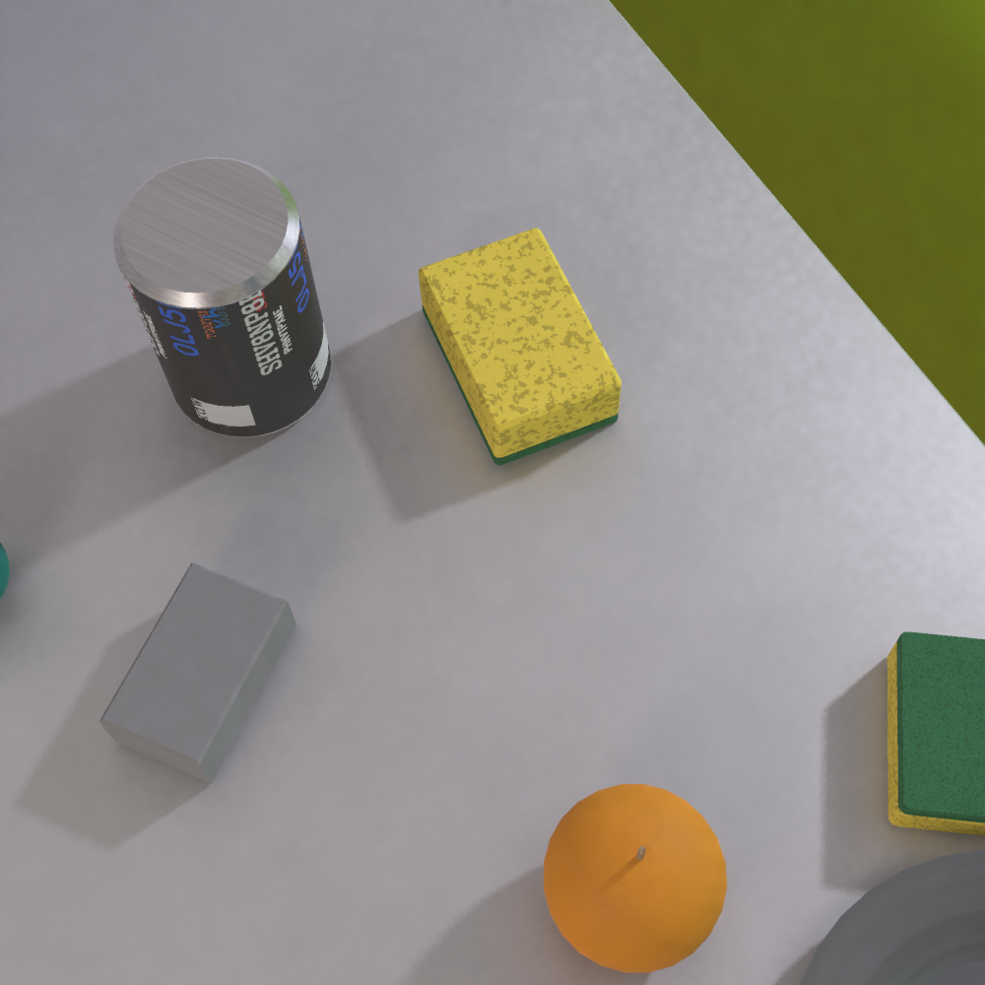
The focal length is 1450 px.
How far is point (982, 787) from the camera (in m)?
0.550
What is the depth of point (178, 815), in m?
0.577
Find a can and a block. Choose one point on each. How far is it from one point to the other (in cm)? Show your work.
Can: pixel (226, 294), depth ≈ 55.9 cm
Block: pixel (200, 672), depth ≈ 57.5 cm
Difference across the image ≈ 14.8 cm
Depth difference = 57.5 - 55.9 = 1.6 cm
Distance = √(difference across the image² + depth difference²) = √(14.8² + 1.6²) = 14.9 cm
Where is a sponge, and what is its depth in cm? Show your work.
Location: (519, 346)
Edge pixels: (475, 248), (566, 440)
Span in pixels = √((566 - 475)² + (440 - 248)²) = 212 px
Physical span ≈ 9.7 cm
Distance = focal length · physical span / span in pixels = 1450 · 9.7 / 212 = 66.3 cm
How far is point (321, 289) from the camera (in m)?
0.691
